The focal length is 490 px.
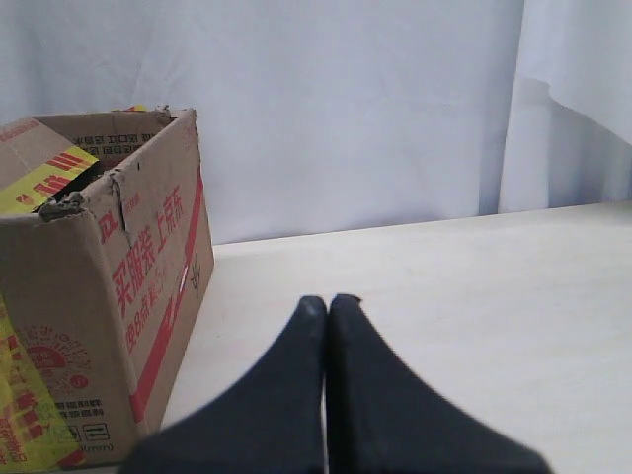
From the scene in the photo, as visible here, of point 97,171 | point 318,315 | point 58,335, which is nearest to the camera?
point 318,315

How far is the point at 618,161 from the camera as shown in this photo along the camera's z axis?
0.748m

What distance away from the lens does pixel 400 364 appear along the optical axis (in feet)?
0.278

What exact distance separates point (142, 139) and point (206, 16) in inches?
6.99

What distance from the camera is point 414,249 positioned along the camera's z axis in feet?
2.141

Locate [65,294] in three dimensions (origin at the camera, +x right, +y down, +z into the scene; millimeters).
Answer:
(-156, 48, 308)

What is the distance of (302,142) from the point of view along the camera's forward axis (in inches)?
26.68

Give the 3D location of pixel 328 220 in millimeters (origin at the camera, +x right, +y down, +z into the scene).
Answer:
(20, 5, 726)

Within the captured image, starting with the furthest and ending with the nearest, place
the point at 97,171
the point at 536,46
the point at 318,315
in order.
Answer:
1. the point at 536,46
2. the point at 97,171
3. the point at 318,315

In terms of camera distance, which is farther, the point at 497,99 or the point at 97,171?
the point at 497,99

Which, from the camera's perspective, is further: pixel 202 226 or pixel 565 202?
pixel 565 202

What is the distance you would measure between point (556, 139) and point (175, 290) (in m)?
0.590

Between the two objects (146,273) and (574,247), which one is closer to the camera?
(146,273)

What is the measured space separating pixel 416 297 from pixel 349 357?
47.5 cm

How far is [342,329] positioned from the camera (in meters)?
0.097

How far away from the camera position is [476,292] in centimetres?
54.9

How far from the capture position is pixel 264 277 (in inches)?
24.02

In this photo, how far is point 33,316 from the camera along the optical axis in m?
0.312

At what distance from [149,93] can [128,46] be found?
59 mm

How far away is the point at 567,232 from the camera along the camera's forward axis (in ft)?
2.211

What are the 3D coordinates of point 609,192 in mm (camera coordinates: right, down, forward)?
(462, -40, 771)

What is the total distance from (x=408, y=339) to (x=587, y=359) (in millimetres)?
157

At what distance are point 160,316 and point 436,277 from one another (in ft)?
1.065
